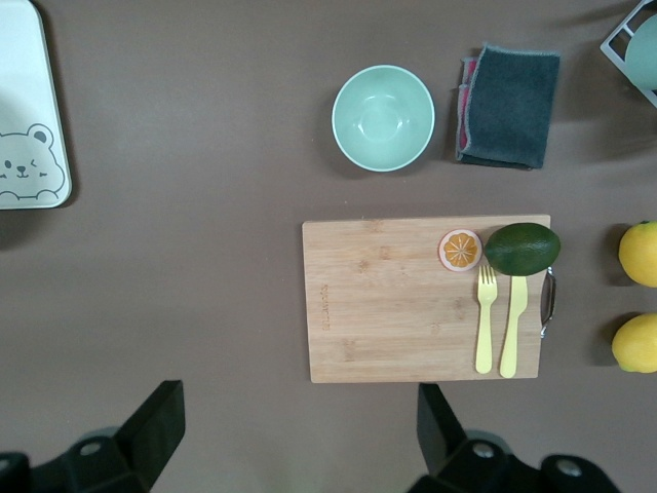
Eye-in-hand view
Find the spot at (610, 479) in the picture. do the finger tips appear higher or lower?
higher

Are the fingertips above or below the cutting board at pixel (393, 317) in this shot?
below

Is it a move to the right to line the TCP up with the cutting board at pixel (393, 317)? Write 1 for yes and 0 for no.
1

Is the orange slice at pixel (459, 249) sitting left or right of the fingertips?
right

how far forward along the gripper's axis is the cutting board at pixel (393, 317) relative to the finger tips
approximately 39.1 centimetres

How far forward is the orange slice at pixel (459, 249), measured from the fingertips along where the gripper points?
approximately 37.3 centimetres

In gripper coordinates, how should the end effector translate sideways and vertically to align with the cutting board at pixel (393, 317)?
right 10.3 centimetres, down 8.5 centimetres

